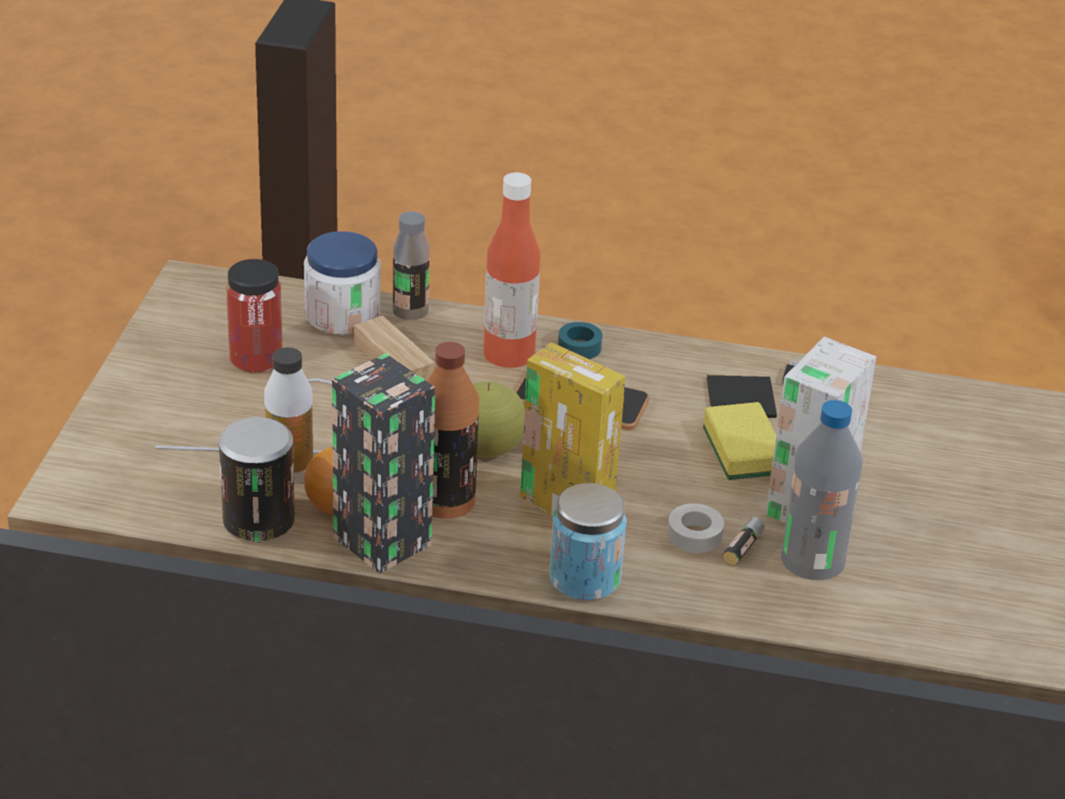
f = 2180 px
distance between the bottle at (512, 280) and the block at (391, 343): 0.16 metres.
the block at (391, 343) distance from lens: 2.47 metres.
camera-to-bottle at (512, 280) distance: 2.42 metres.
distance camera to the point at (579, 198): 4.43 metres.
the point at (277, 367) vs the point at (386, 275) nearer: The point at (277, 367).
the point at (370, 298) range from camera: 2.51 metres.
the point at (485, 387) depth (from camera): 2.32 metres.
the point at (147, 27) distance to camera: 4.96 metres.
